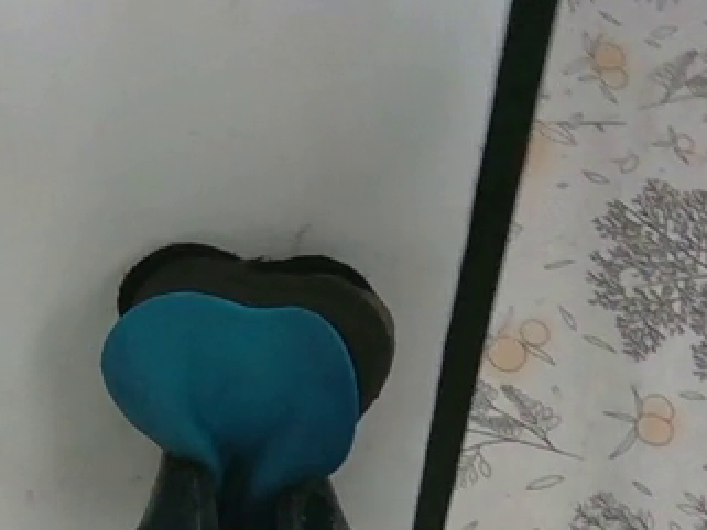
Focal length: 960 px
Query: Is the spot at pixel x=232, y=337 nearer the camera than the spot at pixel x=606, y=247 is? Reply YES or NO.
Result: YES
Query: What's the camera depth reading for the spot at pixel x=432, y=100, in centimeters?
Result: About 13.3 cm
Query: Could you estimate how far the spot at pixel x=468, y=128 is from the camera, in centimeters?
Result: About 13.5 cm
Query: Quick one: the spot at pixel x=672, y=484 or the spot at pixel x=432, y=190, which is farther out from the camera?
Result: The spot at pixel x=672, y=484
Query: Find the distance between the spot at pixel x=468, y=128 and the spot at pixel x=534, y=495. Measure in centimeters.
Result: About 16.2 cm
